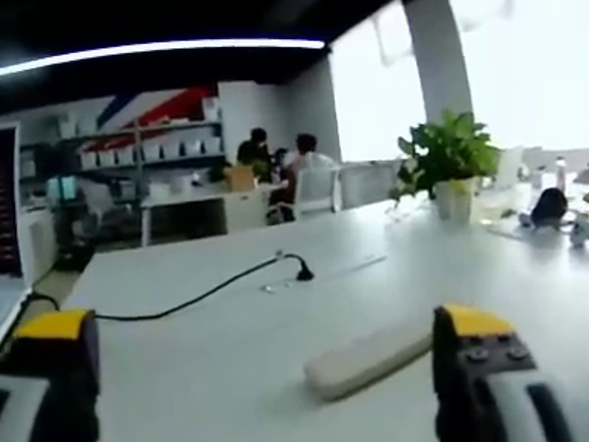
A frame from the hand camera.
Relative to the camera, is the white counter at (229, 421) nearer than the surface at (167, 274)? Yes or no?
yes

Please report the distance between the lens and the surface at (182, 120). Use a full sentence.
From the viewpoint of this photo, the surface at (182, 120) is 4.743 meters away.

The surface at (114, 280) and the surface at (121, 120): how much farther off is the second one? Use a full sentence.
From the camera, the surface at (121, 120) is more distant than the surface at (114, 280) by 3.695 meters.

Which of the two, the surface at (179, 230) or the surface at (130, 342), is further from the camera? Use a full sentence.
Between the surface at (179, 230) and the surface at (130, 342), the greater distance from the camera belongs to the surface at (179, 230).

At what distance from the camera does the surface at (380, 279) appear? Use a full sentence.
The camera sees the surface at (380, 279) at a depth of 0.624 meters.

